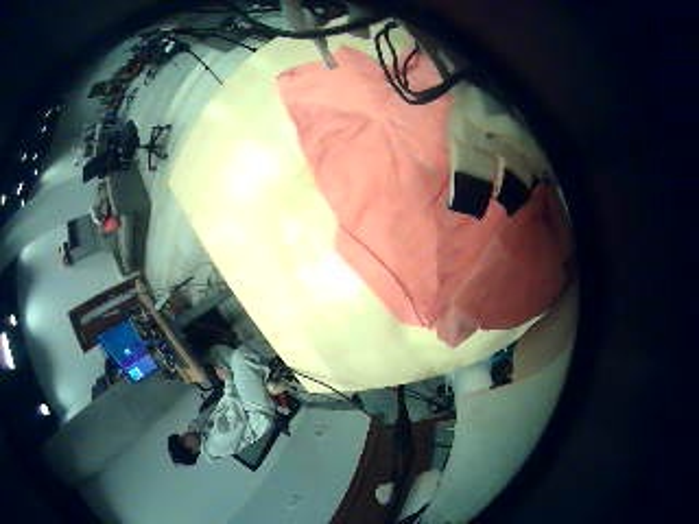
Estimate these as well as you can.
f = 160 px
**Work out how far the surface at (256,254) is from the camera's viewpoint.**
32.5 cm

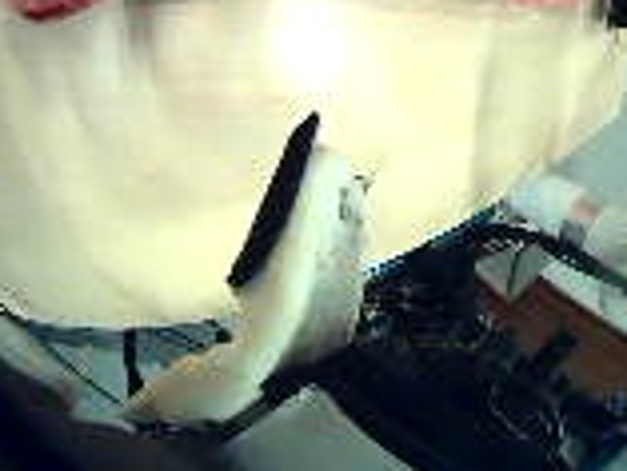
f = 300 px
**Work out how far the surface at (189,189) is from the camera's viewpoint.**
24.4 cm

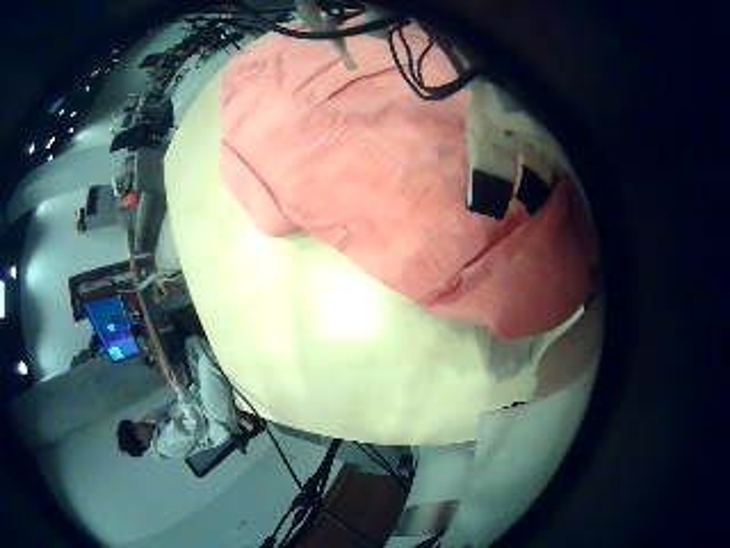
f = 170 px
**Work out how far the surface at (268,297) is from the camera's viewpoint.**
21.0 cm

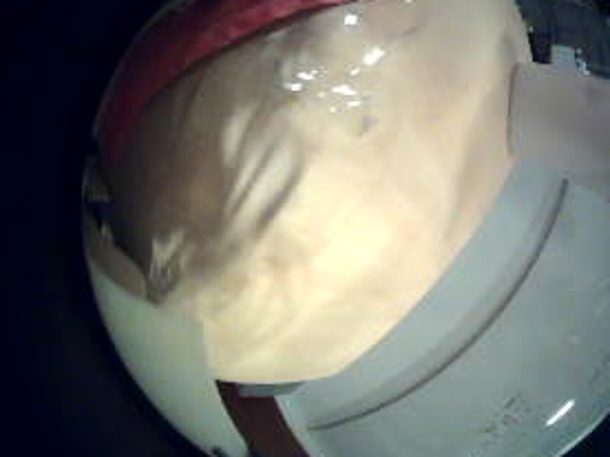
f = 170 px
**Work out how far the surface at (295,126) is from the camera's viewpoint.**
6.9 cm

